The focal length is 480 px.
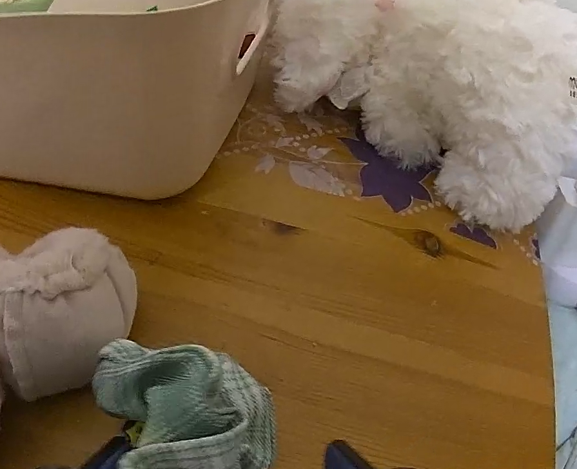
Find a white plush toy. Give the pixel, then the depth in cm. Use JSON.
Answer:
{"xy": [445, 85], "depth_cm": 26.5}

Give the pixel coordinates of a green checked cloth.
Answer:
(193,434)

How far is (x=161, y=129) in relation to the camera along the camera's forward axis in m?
0.218

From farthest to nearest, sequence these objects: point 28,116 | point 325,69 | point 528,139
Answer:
point 325,69 > point 528,139 > point 28,116

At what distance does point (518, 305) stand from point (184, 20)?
0.206m

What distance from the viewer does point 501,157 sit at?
25.2 centimetres

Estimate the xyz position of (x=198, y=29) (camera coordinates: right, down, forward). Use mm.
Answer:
(-34, -85, 181)

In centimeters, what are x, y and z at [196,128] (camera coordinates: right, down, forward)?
(-4.3, -5.3, 22.7)

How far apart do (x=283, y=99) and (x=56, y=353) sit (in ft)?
0.722

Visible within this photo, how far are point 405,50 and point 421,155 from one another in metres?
0.068

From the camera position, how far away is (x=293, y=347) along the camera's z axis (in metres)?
0.196

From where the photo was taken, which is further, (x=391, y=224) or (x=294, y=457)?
(x=391, y=224)

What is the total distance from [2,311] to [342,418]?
134mm

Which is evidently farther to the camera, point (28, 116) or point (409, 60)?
point (409, 60)

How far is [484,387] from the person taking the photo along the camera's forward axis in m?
0.196

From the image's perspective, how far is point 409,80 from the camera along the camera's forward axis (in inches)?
10.87

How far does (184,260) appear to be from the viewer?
0.220 meters

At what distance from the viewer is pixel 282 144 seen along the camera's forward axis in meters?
0.284

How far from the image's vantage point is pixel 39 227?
0.226 m
